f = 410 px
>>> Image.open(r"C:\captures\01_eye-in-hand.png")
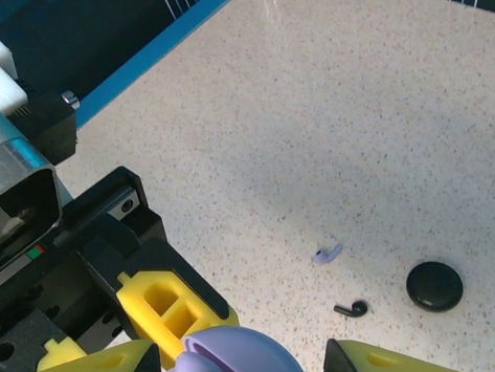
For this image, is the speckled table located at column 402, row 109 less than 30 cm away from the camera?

No

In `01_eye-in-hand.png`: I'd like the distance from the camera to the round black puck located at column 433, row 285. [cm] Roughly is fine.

38 cm

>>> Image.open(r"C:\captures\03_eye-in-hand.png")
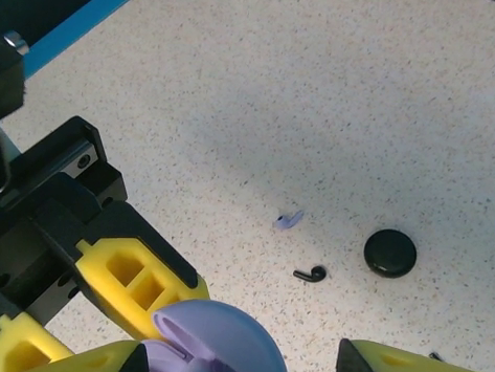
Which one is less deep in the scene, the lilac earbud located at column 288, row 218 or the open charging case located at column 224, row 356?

The open charging case

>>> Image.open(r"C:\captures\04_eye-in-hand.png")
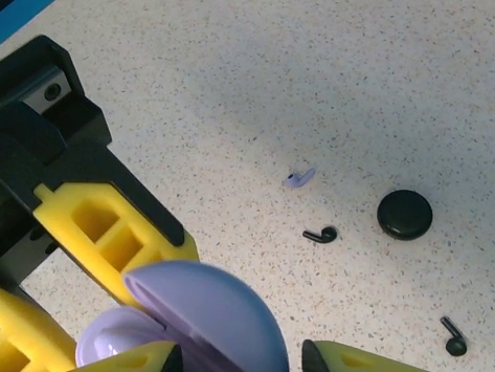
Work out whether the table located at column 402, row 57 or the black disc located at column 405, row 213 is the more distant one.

The table

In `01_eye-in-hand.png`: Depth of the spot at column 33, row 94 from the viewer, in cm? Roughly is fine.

11 cm

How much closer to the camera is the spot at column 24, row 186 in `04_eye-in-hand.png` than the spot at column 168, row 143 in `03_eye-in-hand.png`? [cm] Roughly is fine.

42 cm

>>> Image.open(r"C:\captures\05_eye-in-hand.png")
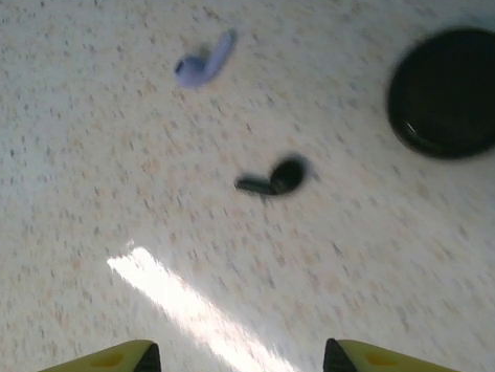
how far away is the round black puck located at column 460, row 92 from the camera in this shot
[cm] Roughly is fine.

15 cm

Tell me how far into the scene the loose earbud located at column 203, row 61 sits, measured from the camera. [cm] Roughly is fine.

20 cm

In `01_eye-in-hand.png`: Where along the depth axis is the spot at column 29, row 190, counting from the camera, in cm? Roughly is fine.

10 cm

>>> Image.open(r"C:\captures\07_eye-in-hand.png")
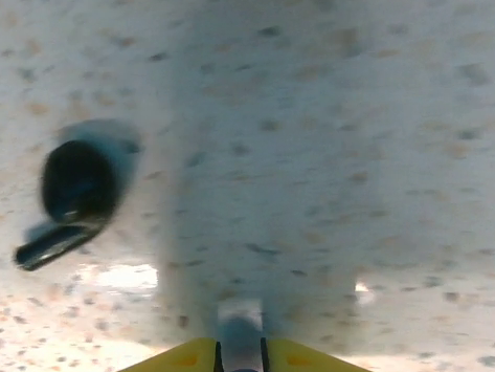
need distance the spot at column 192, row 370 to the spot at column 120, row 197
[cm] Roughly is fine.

4 cm

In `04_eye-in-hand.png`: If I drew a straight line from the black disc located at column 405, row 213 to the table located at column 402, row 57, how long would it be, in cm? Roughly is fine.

19 cm

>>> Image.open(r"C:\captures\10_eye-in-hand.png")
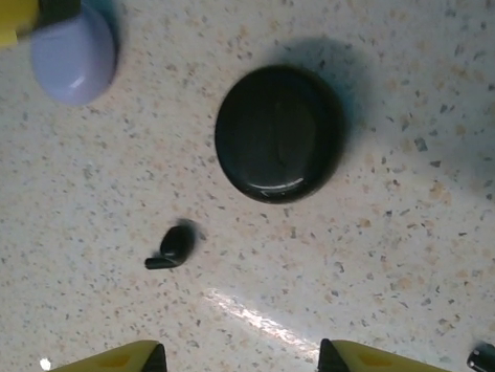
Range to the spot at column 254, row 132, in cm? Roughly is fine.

14 cm

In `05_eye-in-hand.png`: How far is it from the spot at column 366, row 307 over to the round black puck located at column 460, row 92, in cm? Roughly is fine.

10 cm

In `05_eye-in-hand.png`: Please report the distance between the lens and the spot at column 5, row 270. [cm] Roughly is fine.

24 cm

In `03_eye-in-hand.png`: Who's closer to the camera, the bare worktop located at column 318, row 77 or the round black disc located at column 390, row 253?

The round black disc

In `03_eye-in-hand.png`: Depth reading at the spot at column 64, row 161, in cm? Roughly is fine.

14 cm

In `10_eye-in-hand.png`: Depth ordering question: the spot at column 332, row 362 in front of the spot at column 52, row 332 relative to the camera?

Yes

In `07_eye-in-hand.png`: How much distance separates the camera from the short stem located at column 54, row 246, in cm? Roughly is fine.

8 cm

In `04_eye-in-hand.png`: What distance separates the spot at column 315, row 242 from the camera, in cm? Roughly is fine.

40 cm

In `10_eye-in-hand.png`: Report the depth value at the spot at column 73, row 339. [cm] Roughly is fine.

24 cm

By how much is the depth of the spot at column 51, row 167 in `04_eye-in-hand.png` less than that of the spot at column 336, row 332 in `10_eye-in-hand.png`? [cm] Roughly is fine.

5 cm

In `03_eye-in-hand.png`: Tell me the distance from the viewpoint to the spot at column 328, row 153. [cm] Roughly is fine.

48 cm

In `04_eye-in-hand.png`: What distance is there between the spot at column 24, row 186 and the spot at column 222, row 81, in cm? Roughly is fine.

42 cm

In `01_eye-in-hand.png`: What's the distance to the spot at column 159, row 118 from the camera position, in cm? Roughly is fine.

64 cm

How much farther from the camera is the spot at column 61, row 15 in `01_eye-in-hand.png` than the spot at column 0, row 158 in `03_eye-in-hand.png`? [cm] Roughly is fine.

57 cm

